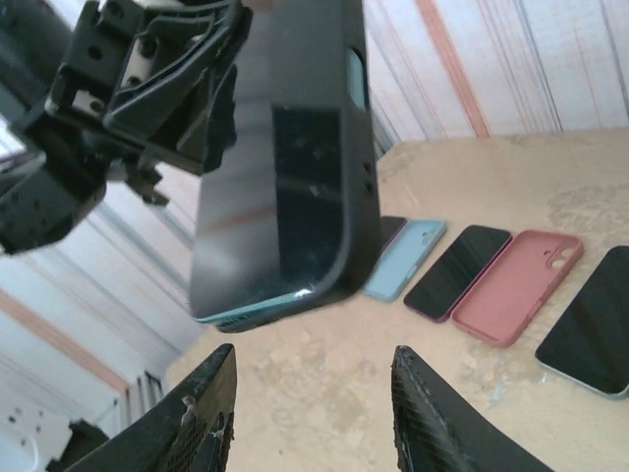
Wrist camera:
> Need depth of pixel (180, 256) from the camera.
around 31.2 in
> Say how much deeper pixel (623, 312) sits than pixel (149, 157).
around 3.5 in
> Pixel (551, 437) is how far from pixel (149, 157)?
around 14.1 in
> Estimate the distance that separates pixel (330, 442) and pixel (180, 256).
around 20.1 in
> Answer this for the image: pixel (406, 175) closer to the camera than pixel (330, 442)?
no
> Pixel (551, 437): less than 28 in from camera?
yes
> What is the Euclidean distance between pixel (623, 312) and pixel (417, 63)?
around 20.7 in
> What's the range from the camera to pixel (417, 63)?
around 27.2 in
